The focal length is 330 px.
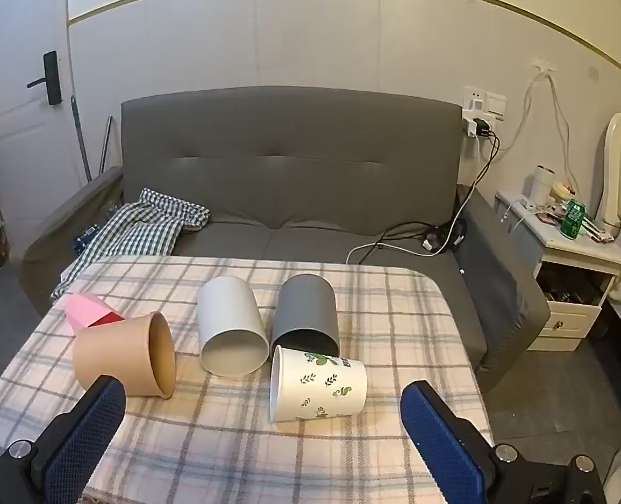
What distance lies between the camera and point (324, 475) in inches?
9.50

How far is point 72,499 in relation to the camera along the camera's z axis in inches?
1.87

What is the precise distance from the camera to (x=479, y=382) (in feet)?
2.405

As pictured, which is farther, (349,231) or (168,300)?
(349,231)

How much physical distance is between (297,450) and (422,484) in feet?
0.403

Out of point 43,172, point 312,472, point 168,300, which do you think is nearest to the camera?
point 312,472

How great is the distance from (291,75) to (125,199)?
754 millimetres

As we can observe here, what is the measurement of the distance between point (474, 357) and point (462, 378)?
42.3 cm

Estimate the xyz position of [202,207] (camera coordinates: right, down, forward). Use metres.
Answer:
(-0.361, -0.155, 1.078)

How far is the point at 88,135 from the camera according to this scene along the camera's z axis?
3.706 ft

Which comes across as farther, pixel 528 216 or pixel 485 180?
pixel 485 180

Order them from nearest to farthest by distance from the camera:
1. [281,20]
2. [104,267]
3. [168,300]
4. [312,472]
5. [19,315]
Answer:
[312,472]
[168,300]
[104,267]
[281,20]
[19,315]

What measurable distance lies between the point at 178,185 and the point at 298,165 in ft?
1.375

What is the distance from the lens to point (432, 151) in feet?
3.172

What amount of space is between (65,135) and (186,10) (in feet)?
2.593

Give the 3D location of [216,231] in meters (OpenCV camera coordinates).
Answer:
(-0.297, -0.069, 1.031)

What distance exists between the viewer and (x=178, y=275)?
48.7 centimetres

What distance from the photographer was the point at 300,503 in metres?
0.216

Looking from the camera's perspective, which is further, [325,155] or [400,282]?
[325,155]

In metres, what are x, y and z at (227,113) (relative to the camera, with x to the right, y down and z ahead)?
(-0.252, -0.454, 0.981)

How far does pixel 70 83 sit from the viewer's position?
1003 millimetres

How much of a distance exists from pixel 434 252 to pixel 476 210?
191 millimetres

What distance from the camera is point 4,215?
1376 millimetres
